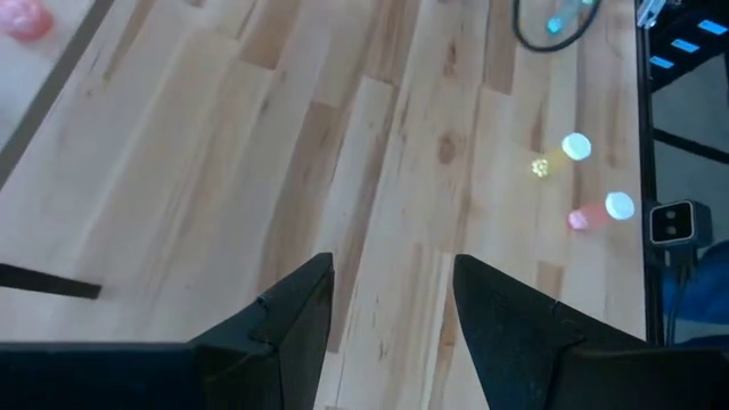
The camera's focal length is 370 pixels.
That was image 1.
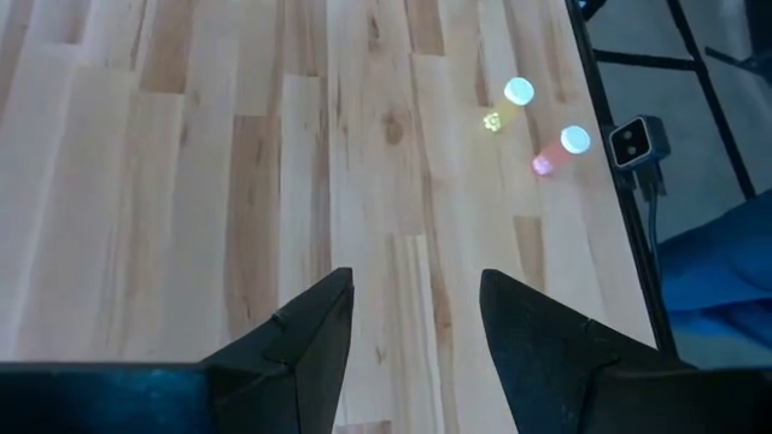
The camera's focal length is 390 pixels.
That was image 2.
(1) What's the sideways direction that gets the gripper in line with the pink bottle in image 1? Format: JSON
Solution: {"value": "right"}
